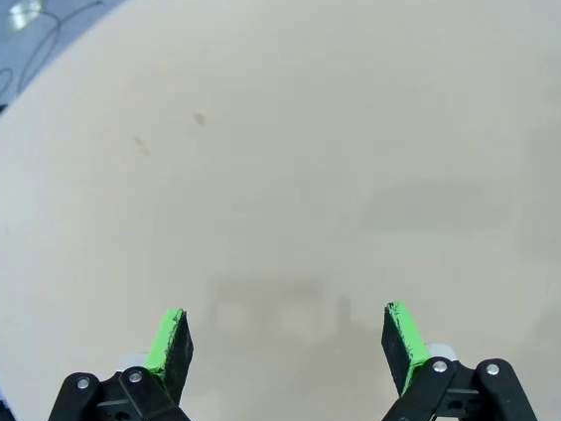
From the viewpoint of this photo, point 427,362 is 97 millimeters away.
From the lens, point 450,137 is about 259 millimeters away.
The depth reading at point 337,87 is 280 millimeters.
